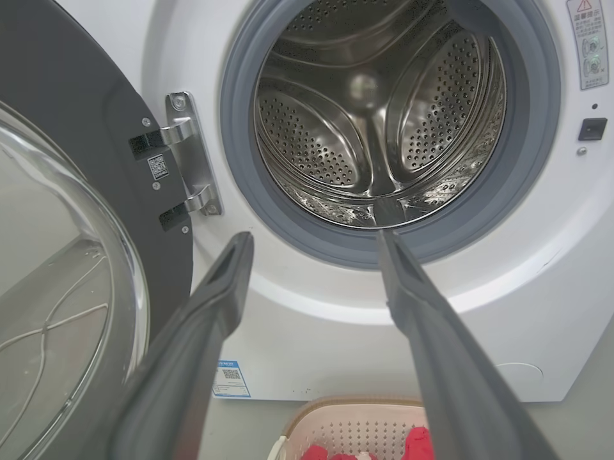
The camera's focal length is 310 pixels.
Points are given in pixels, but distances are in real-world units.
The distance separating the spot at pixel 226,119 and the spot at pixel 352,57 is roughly 39.6 cm.
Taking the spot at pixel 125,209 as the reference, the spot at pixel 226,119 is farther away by 5.3 cm.
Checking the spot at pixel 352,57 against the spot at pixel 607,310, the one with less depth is the spot at pixel 607,310.
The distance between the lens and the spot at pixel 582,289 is 36.7 cm.
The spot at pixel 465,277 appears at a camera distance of 39.8 cm.
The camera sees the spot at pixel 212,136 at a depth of 34.1 cm.
